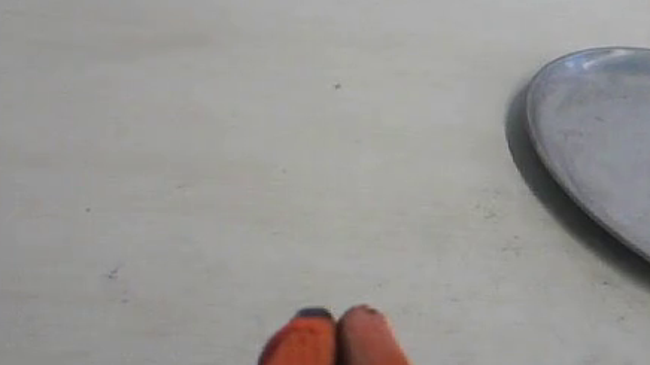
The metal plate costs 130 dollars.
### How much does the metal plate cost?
130 dollars

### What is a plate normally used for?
A plate is normally used for holding or serving food.

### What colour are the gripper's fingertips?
Orange, with some dark marks.

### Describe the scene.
A pale, off-white surface with small dark specks and scuffs fills most of the view. Part of a round, grey metal plate lies at the right edge, casting a shadow. Two orange gripper fingertips show at the bottom.

### With respect to the gripper, is the plate at pixel 634,161 located on the left or on the right? Tell me briefly.
Right, no doubt.

